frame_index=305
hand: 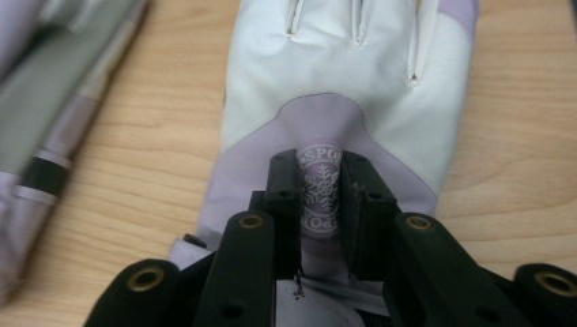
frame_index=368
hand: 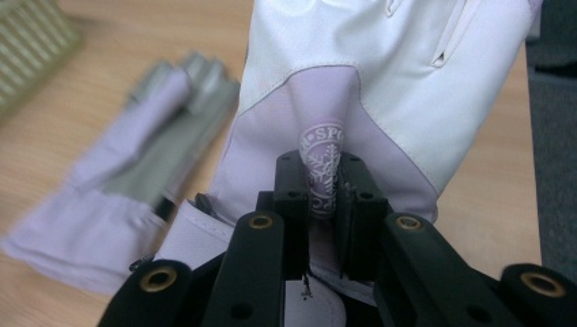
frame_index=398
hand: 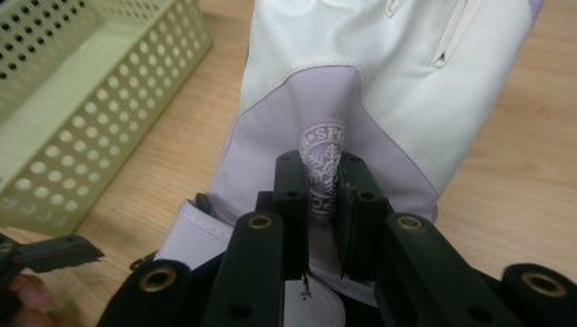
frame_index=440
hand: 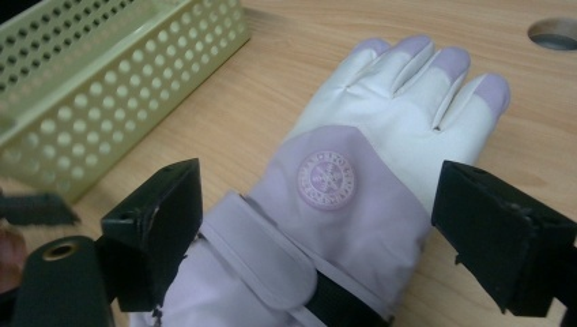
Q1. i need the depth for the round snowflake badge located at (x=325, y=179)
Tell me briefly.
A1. Depth: 13.9 cm.

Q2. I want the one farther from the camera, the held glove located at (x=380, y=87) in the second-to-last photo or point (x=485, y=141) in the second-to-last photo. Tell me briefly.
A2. Point (x=485, y=141) in the second-to-last photo, I'd say.

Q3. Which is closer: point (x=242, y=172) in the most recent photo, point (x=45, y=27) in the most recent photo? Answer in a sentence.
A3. Point (x=242, y=172) in the most recent photo is the nearer one.

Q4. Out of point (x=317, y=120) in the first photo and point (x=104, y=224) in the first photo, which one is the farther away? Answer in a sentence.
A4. The farther one is point (x=104, y=224) in the first photo.

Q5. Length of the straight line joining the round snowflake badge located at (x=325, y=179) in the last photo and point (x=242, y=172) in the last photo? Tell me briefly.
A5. Looks like 12.4 cm.

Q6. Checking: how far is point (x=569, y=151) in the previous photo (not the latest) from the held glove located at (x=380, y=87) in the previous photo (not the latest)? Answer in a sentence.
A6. It's about 24.2 cm.

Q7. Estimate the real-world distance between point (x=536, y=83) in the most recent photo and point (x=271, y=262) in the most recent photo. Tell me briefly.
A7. Approximately 26.5 cm.

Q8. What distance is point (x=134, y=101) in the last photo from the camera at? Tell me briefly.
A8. Looks like 27.1 cm.

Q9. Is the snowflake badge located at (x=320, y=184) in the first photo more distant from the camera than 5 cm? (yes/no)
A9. Yes.

